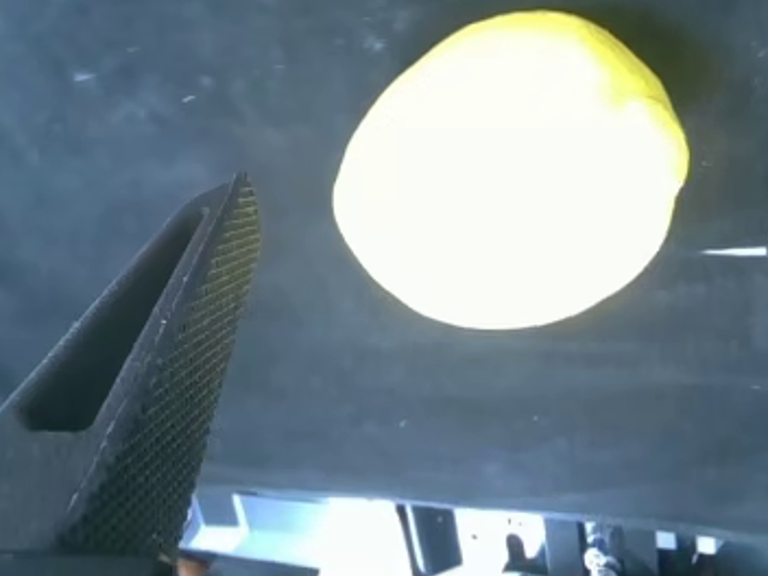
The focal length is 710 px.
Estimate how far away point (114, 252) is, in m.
0.261
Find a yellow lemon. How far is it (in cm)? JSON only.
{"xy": [518, 162], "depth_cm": 12.5}
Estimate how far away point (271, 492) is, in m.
0.416
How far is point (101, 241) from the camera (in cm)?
25.8
